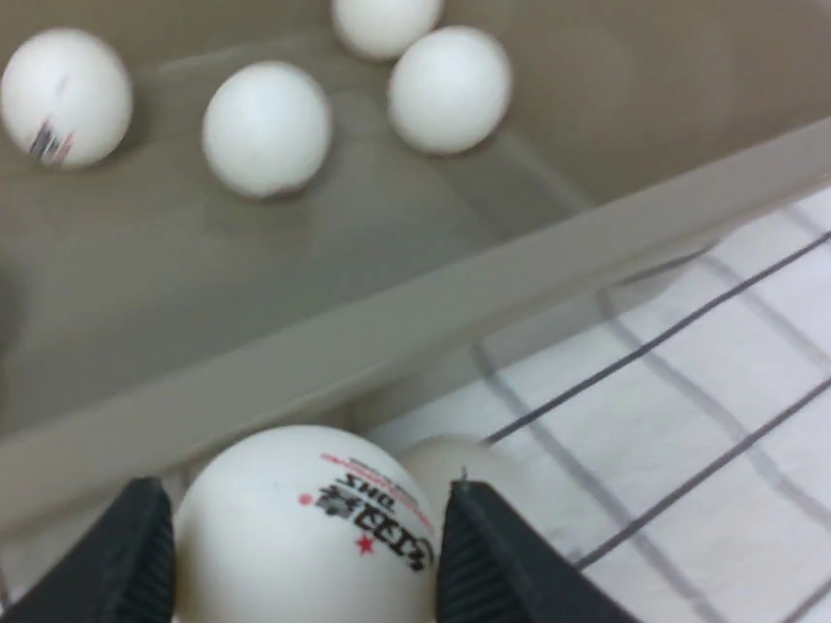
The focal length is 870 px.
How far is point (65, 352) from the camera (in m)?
0.243
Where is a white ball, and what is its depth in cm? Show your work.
Location: (65, 91)
Opposite edges: (65, 29), (65, 168)
Apparent size = 168 - 29 = 139 px
True size: about 4.2 cm
Depth = focal length * true size / apparent size = 870 * 4.2 / 139 = 26.3 cm
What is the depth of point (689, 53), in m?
0.265
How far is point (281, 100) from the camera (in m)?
0.261
